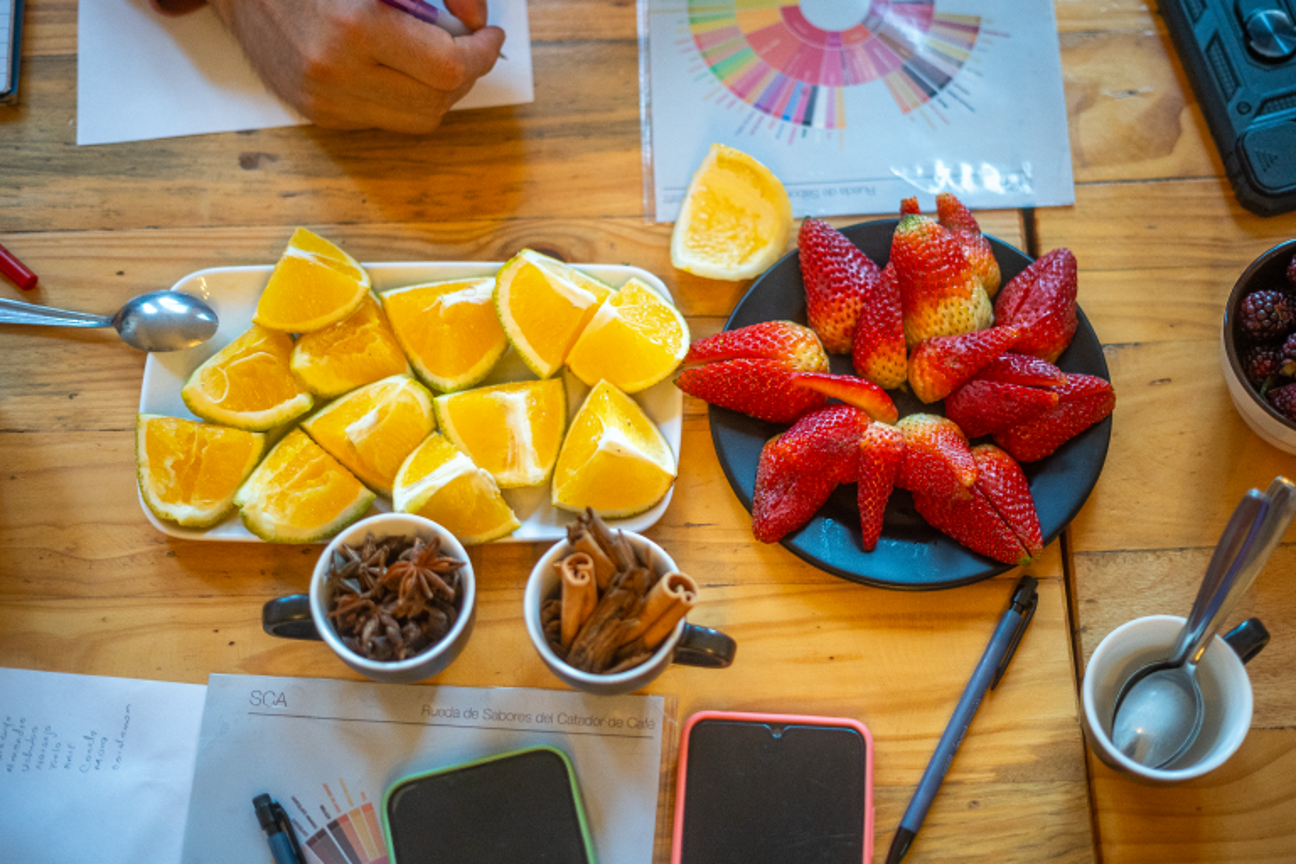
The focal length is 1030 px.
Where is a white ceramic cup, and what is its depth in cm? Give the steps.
Pixel: (322, 592)
Edges: (262, 617), (476, 592)
Span in the image = √((476 − 262)² + (617 − 592)²) = 215 px
Physical span ≈ 8.9 cm
Depth = focal length × physical span ÷ span in the image = 1030 × 8.9 ÷ 215 = 42.6 cm
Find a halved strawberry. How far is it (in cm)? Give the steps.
Pixel: (752, 388)
Edges: (676, 378), (826, 401)
Span in the image = √((826 − 676)² + (401 − 378)²) = 152 px
Physical span ≈ 6.8 cm
Depth = focal length × physical span ÷ span in the image = 1030 × 6.8 ÷ 152 = 46.1 cm
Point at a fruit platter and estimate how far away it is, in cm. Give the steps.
Pixel: (410, 406)
Edges: (137, 426), (678, 396)
Span in the image = √((678 − 137)² + (426 − 396)²) = 542 px
Physical span ≈ 24.8 cm
Depth = focal length × physical span ÷ span in the image = 1030 × 24.8 ÷ 542 = 47.1 cm
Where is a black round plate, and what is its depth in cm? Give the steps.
Pixel: (900, 519)
Edges: (725, 327), (1069, 519)
Span in the image = √((1069 − 725)² + (519 − 327)²) = 394 px
Physical span ≈ 17.7 cm
Depth = focal length × physical span ÷ span in the image = 1030 × 17.7 ÷ 394 = 46.3 cm
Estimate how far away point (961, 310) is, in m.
0.470
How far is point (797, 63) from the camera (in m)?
0.551
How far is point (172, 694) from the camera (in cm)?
46.7
